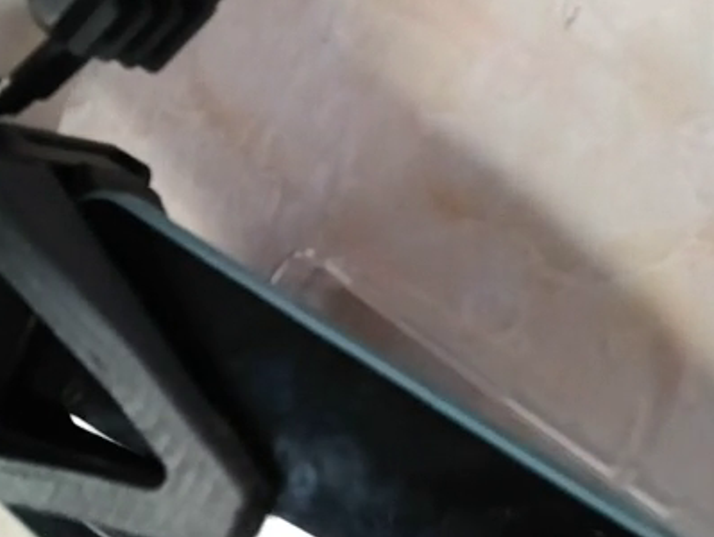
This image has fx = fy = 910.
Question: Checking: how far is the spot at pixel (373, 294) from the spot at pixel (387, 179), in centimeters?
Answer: 2.8 cm

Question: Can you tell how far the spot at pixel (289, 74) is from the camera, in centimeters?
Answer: 25.2 cm

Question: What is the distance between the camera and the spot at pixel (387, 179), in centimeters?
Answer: 21.7 cm

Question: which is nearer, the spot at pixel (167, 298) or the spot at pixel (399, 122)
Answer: The spot at pixel (167, 298)

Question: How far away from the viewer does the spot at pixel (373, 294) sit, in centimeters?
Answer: 21.3 cm

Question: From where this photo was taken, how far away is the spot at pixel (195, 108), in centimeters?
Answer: 28.3 cm

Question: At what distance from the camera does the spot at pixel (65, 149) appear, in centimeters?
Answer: 18.9 cm

